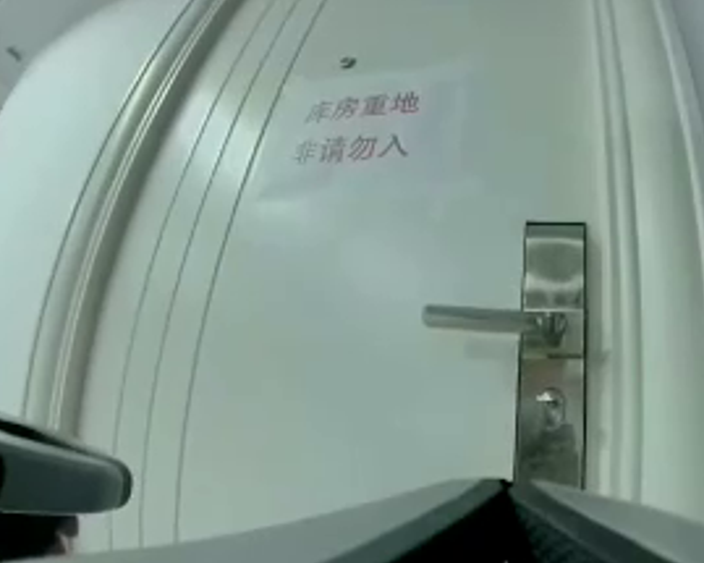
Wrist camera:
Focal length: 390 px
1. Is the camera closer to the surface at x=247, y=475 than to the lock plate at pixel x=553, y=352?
Nope
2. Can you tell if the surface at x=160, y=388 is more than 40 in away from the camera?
Nope
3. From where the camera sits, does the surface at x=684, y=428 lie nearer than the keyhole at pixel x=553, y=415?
Yep
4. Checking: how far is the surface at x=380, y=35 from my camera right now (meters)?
That's 0.623 m.
